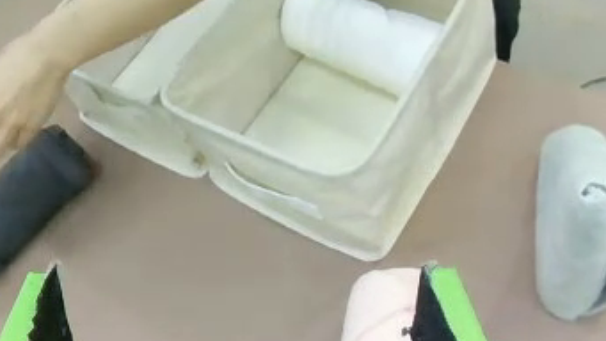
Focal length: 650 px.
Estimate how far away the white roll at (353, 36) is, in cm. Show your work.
Real size ≈ 8.1 cm
Endpoints: (340, 70), (369, 0)
Size in the image = √((369 - 340)² + (70 - 0)²) = 76 px
Depth = focal length · real size / size in the image = 650 · 8.1 / 76 = 69.3 cm
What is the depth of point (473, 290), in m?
0.525
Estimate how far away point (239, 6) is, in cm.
64.3
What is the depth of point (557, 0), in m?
1.781
